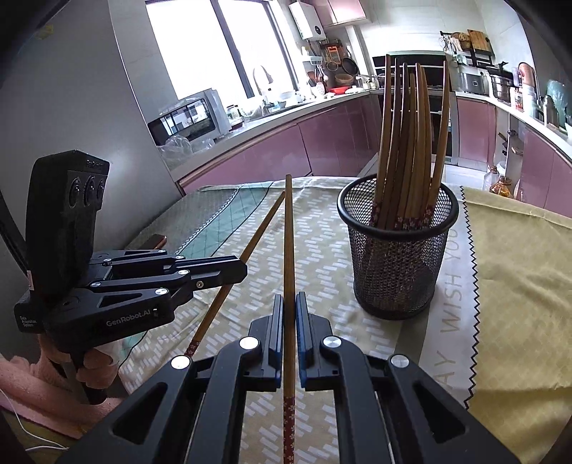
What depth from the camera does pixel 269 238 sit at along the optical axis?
0.32m

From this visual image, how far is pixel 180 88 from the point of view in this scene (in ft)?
3.46

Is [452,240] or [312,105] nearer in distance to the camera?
[452,240]

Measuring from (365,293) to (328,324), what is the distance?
0.09m

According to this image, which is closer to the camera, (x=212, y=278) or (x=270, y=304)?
(x=212, y=278)

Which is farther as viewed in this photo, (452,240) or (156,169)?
(156,169)

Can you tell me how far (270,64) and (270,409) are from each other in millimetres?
2436

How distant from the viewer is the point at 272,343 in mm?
82

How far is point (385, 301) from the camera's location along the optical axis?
0.16 metres

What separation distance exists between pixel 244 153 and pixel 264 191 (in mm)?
512

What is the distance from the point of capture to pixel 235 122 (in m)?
1.15

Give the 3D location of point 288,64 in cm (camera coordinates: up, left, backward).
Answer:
(197.4, -1.6, -176.5)

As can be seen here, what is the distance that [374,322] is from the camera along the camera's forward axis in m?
0.17

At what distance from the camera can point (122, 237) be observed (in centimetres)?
47.0

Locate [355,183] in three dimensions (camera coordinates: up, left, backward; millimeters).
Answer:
(52, -57, -171)

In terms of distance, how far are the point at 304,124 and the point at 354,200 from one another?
1.13 meters

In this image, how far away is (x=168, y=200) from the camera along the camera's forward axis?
56.6 cm
